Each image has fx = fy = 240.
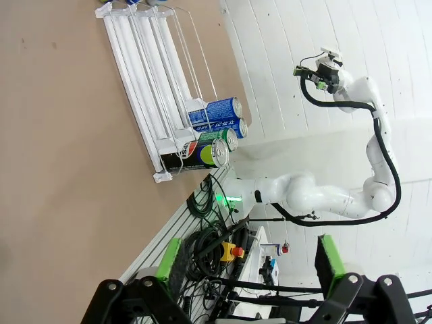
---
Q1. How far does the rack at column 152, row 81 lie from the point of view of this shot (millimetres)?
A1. 499

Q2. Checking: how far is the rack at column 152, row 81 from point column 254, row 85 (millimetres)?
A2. 1545

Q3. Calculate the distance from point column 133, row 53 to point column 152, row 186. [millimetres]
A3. 284

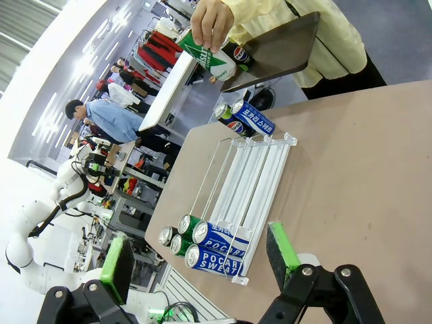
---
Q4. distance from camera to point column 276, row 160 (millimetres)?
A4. 619

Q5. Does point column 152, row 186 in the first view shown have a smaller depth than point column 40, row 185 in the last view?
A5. yes

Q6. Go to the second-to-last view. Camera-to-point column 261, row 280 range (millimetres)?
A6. 1187

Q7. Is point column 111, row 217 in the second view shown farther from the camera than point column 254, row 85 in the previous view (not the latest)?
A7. yes

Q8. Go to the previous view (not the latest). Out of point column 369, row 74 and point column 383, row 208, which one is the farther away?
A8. point column 369, row 74

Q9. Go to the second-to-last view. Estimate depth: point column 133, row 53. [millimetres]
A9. 456

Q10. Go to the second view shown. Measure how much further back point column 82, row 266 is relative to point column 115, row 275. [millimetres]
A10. 2024

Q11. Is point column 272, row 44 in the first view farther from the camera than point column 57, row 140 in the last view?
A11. no

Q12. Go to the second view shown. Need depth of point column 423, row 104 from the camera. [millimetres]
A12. 343

